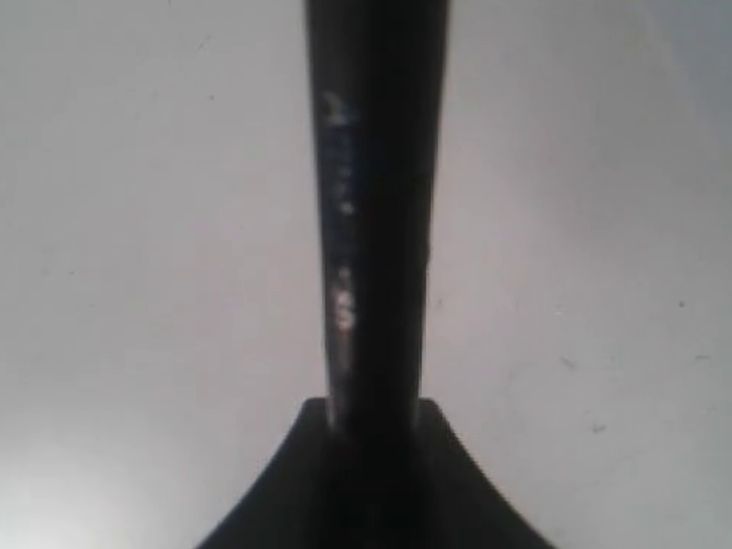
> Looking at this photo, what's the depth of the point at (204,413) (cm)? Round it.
~24 centimetres
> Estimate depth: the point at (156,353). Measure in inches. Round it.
~10 inches
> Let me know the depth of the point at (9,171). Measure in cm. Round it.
~24 centimetres
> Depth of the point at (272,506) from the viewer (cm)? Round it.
~8 centimetres
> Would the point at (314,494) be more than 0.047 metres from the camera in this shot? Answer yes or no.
yes
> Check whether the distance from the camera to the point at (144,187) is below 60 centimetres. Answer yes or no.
yes
